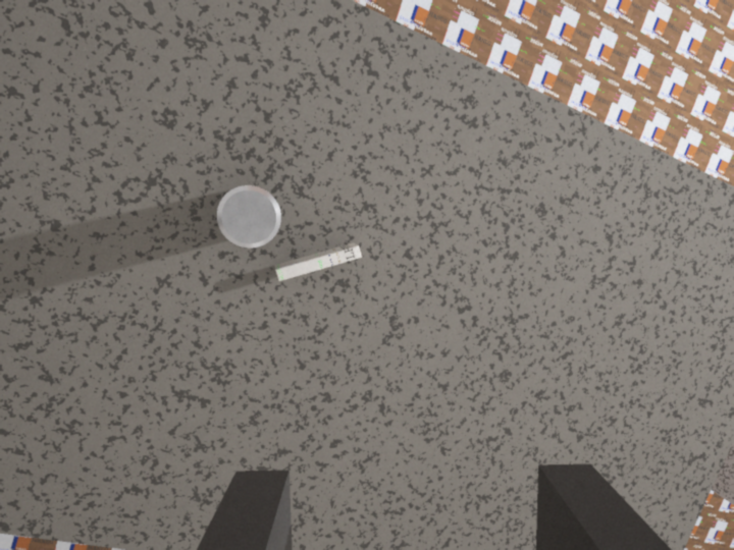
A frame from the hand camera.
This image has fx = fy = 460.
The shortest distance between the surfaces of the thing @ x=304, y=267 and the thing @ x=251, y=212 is 4.0 centimetres.
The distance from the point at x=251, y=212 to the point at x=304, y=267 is 13.1 centimetres.
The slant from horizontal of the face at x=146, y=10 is 0 deg.
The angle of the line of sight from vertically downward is 16 deg.
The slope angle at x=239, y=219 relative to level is 0 deg.
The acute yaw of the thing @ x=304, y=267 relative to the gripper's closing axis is 13 deg.
